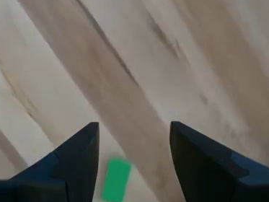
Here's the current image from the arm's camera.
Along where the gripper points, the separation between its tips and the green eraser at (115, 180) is 2.9 inches.
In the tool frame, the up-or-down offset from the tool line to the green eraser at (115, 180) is 3.7 inches down.
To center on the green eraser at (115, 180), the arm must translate left.
